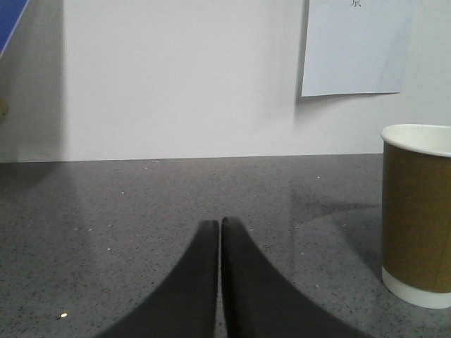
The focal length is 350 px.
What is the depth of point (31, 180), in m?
0.562
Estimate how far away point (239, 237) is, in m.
0.099
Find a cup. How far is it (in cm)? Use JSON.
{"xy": [417, 215], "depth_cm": 26.6}
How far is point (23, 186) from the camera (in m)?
0.535
